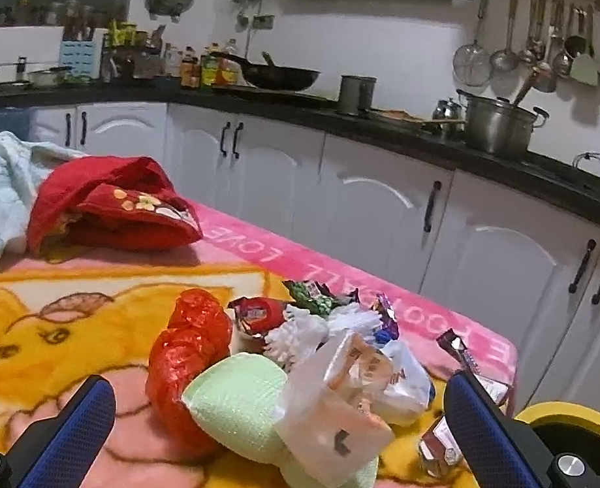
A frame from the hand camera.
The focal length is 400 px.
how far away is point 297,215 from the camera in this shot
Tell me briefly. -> That's 1236 mm.
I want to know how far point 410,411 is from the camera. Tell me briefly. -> That's 280 mm.
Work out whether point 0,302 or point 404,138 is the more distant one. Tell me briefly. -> Looks like point 404,138.
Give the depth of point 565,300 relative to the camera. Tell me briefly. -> I'd say 751 mm.
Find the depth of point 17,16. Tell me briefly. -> Point 17,16 sits about 1336 mm away.
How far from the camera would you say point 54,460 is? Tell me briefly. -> Looks like 66 mm.
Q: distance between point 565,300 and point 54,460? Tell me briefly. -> 945 mm or so.
